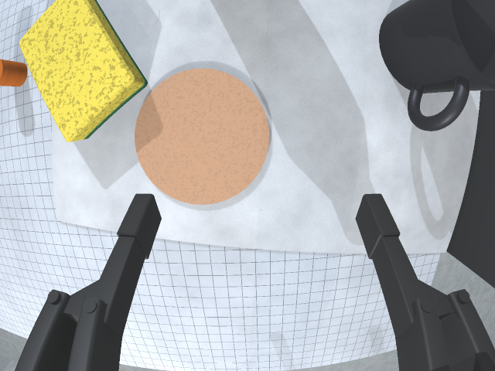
range to the sponge at (80, 66) from gripper tips	158 mm
L/R of the point at (285, 222) w.r.t. gripper	right
axial distance tip to the coaster at (202, 136)	89 mm
forward distance from the jaw tips along the tool axis to the mug at (442, 56)	64 mm
axial distance tip to the cylinder at (7, 73)	91 mm
L/R of the mug at (442, 56) w.r.t. gripper	right
